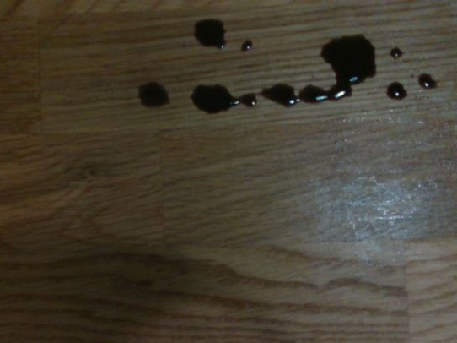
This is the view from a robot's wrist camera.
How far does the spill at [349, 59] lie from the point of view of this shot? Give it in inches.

8 in

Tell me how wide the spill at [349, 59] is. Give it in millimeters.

19 mm

